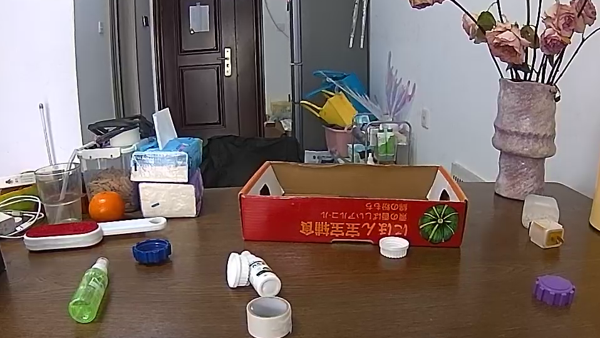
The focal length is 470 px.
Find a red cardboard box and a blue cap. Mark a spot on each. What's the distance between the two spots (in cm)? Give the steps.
Red cardboard box: pixel (289, 202), depth ≈ 67.0 cm
Blue cap: pixel (153, 250), depth ≈ 62.9 cm
Difference in the image plane ≈ 19.8 cm
Depth difference = 67.0 − 62.9 = 4.1 cm
Straight-line distance = √(difference in the image plane² + depth difference²) = √(19.8² + 4.1²) = 20.2 cm
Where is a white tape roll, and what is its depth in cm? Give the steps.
Pixel: (268, 315)
Edges: (247, 319), (291, 317)
Span in the image = √((291 − 247)² + (319 − 317)²) = 44 px
True span ≈ 4.4 cm
Depth = focal length × true span / span in the image = 470 × 4.4 / 44 = 47.0 cm
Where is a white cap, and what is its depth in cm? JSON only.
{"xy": [393, 248], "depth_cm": 63.2}
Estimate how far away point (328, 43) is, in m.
3.24
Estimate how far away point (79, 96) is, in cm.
285.2
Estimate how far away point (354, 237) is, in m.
0.68
